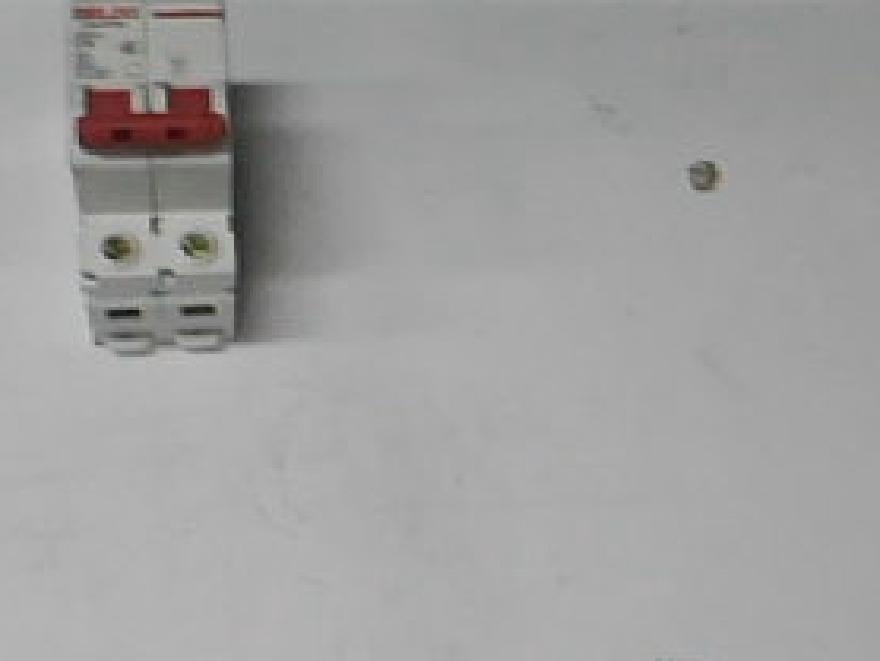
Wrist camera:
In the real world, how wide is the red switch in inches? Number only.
1.4
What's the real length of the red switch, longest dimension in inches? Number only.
3.3
